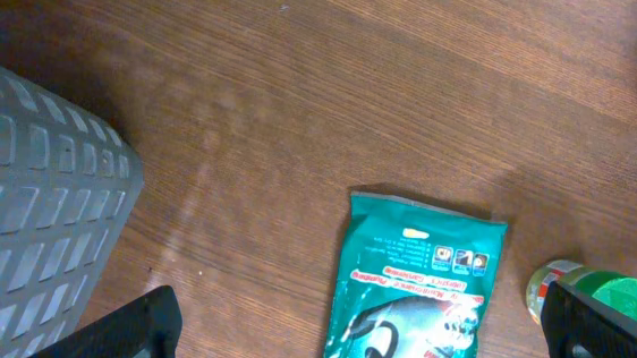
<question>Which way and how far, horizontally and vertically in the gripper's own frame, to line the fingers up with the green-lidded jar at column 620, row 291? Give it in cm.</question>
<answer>18.1 right and 11.5 down</answer>
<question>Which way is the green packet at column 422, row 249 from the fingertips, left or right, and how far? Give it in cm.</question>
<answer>5.0 right</answer>
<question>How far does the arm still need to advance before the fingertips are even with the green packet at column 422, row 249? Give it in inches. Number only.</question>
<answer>7.2</answer>
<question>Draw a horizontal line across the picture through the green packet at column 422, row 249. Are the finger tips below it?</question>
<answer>yes</answer>
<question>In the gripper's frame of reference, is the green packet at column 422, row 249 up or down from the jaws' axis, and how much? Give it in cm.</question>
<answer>12.2 down</answer>
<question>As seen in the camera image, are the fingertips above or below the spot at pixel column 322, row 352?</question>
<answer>above</answer>
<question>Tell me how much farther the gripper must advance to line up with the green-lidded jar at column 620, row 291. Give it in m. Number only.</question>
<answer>0.124</answer>
